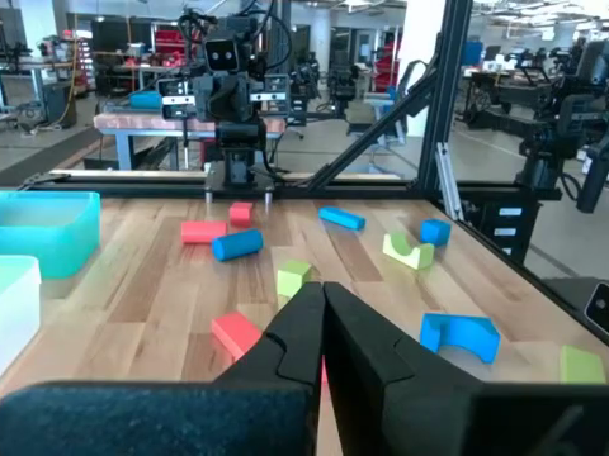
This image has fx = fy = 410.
Operator: The arm must reach the blue cylinder at pixel column 232, row 246, starting from the blue block at pixel column 461, row 331; which direction across the image is that, left or right?
Robot: Left
Operator: Mirror the photo across its vertical centre line. From the blue cylinder at pixel column 232, row 246, which way is the blue block at pixel column 461, row 331 now, left or right?
Robot: Left
